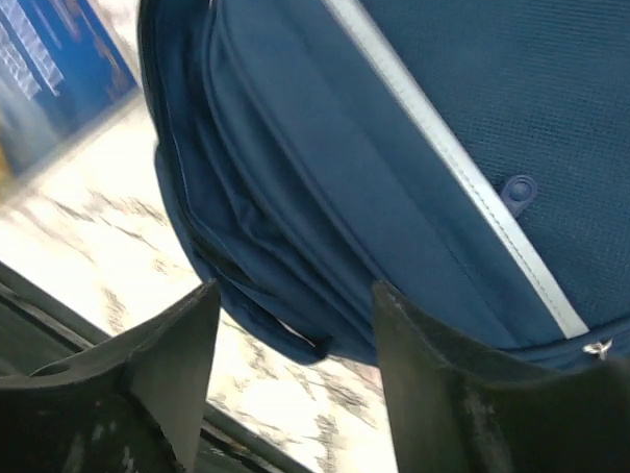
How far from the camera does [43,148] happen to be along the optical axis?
0.281 metres

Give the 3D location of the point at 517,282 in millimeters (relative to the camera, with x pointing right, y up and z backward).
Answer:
(86, -20, -174)

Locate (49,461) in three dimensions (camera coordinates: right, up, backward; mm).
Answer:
(-37, -31, -56)

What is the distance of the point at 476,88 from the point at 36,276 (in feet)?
1.076

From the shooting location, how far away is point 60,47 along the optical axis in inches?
10.57

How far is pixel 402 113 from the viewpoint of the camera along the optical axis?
0.577ft

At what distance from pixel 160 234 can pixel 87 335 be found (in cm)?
10.5

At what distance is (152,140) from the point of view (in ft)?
0.910

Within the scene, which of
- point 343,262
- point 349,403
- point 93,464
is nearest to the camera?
point 93,464

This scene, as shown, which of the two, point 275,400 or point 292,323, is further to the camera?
point 275,400

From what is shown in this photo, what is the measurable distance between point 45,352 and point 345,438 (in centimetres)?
24.2

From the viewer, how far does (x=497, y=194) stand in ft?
0.567

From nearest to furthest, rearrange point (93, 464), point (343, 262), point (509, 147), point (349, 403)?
1. point (93, 464)
2. point (509, 147)
3. point (343, 262)
4. point (349, 403)

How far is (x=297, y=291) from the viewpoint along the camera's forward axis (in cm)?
20.4

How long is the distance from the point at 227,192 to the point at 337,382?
0.152 m

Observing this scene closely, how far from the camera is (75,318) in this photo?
30.9cm

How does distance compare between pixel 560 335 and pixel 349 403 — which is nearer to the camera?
pixel 560 335

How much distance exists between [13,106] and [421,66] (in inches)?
11.00

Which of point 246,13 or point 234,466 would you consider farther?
point 234,466

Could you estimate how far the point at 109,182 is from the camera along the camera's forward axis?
28.7cm

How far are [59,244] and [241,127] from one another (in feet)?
0.626

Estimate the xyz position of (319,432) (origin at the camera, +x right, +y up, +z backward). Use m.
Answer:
(0.003, -0.138, -0.285)

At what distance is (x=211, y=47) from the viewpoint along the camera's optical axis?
0.677 feet
